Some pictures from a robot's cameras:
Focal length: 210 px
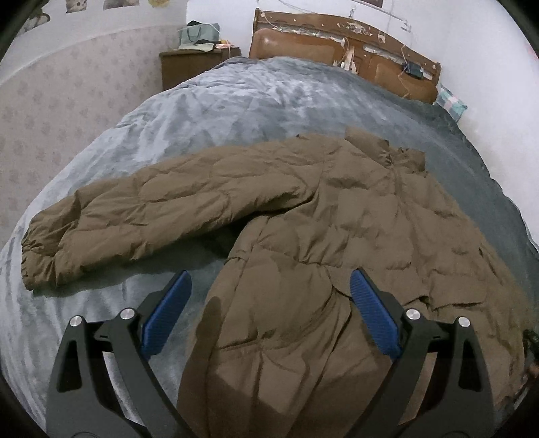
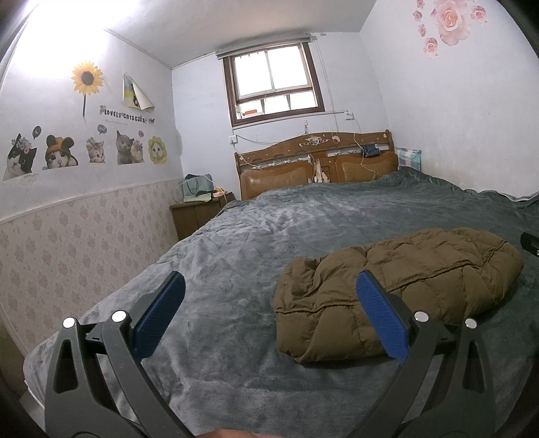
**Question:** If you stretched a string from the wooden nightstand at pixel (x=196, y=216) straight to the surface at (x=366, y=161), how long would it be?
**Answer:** The surface at (x=366, y=161) lies at a distance from the wooden nightstand at pixel (x=196, y=216) of about 191.8 centimeters.

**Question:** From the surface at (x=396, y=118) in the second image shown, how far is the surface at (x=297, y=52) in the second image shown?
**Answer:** A straight line from the surface at (x=396, y=118) in the second image shown to the surface at (x=297, y=52) in the second image shown would be 150.9 centimeters long.

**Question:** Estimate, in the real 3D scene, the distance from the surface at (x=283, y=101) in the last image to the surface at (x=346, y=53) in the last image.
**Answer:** The 3D distance between the surface at (x=283, y=101) in the last image and the surface at (x=346, y=53) in the last image comes to 109.6 centimeters.

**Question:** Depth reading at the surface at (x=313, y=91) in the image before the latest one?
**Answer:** The depth at the surface at (x=313, y=91) in the image before the latest one is 82.9 centimeters.

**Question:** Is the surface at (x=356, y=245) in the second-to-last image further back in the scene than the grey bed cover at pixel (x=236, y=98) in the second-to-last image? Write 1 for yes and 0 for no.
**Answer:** 0

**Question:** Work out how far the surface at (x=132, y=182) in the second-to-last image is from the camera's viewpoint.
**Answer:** Measured from the camera, the surface at (x=132, y=182) in the second-to-last image is 23.0 centimeters away.

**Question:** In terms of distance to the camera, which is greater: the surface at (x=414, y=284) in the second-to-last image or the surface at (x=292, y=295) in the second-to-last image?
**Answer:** Measured from the camera, the farther of the surface at (x=414, y=284) in the second-to-last image and the surface at (x=292, y=295) in the second-to-last image is the surface at (x=414, y=284) in the second-to-last image.

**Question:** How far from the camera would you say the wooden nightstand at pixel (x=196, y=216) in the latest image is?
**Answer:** The distance from the camera to the wooden nightstand at pixel (x=196, y=216) in the latest image is 212.3 centimeters.

